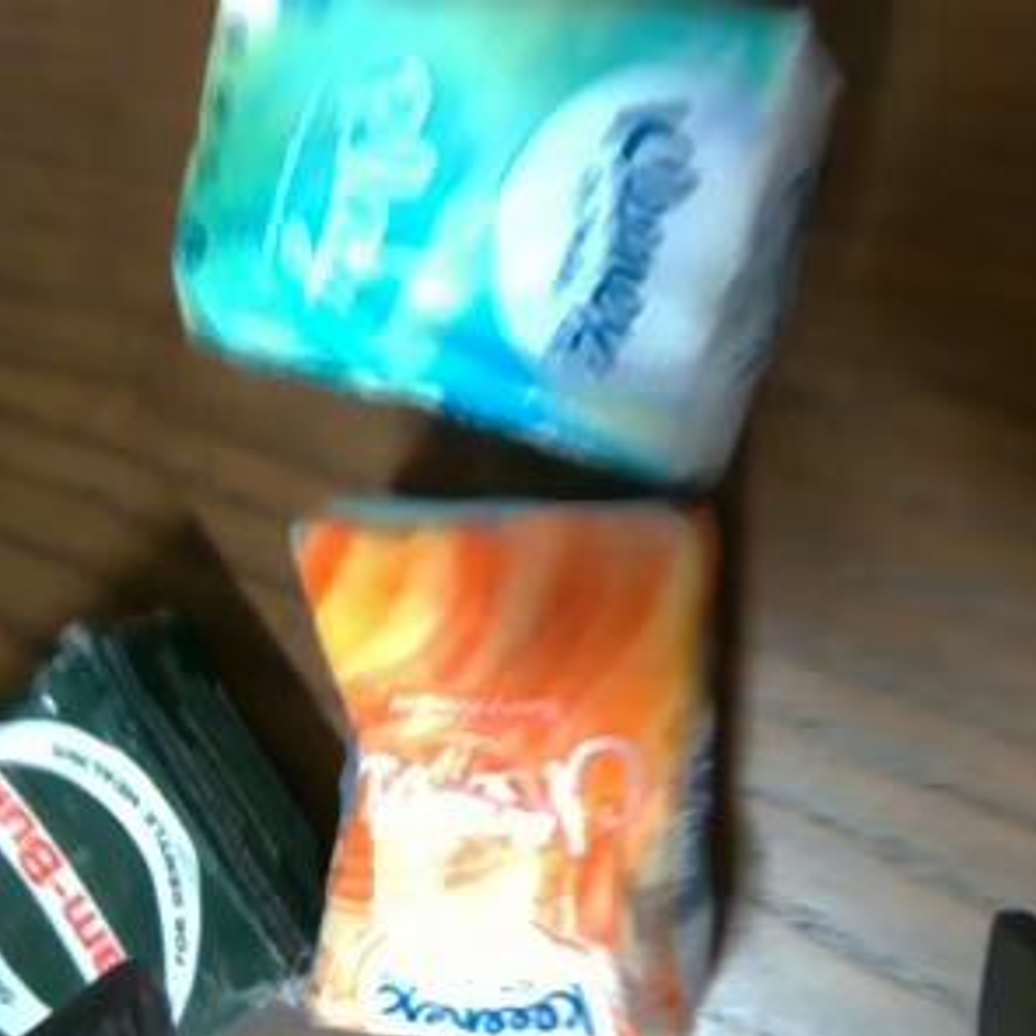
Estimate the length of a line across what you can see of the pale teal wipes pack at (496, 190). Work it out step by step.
Physical span ≈ 7.2 cm
Edge pixels: (205, 122), (787, 259)
Apparent span = √((787 - 205)² + (259 - 122)²) = 598 px
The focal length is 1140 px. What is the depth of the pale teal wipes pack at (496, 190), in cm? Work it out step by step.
Distance = focal length · physical span / apparent span = 1140 · 7.2 / 598 = 13.7 cm
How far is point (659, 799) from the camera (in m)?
0.14
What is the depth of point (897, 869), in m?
0.15
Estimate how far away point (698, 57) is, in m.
0.12
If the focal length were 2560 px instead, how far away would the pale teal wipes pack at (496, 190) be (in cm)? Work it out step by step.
Distance = focal length · physical span / apparent span = 2560 · 7.2 / 598 = 30.8 cm
